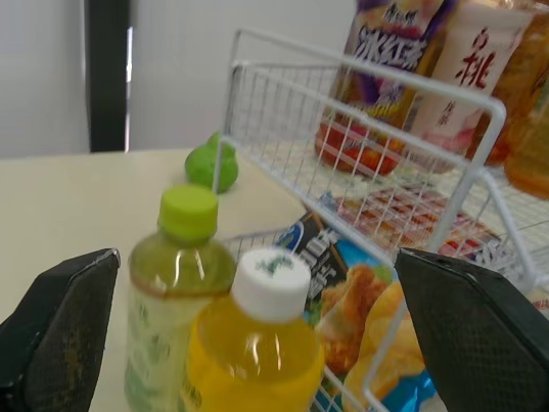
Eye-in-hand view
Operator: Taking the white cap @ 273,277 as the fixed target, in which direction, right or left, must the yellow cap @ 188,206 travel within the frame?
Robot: right
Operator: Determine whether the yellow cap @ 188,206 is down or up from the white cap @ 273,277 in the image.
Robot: up
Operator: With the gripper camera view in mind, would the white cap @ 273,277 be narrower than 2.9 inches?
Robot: Yes.
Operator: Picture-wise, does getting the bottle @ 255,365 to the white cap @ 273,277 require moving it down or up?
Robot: up
